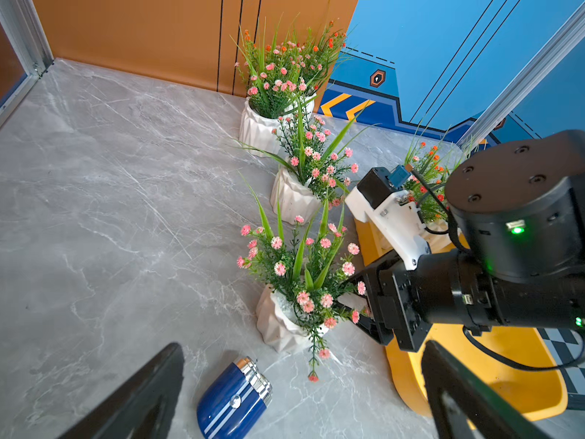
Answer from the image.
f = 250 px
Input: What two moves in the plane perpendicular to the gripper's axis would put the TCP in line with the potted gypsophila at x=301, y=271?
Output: Left 0.004 m; down 0.084 m
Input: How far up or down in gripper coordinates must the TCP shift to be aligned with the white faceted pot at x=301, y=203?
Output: Down 0.073 m
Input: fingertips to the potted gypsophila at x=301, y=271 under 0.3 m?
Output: Yes
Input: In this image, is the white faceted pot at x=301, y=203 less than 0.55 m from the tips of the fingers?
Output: Yes
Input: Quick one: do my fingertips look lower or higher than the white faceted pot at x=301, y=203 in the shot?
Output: Lower
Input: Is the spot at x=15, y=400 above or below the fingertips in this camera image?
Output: Below
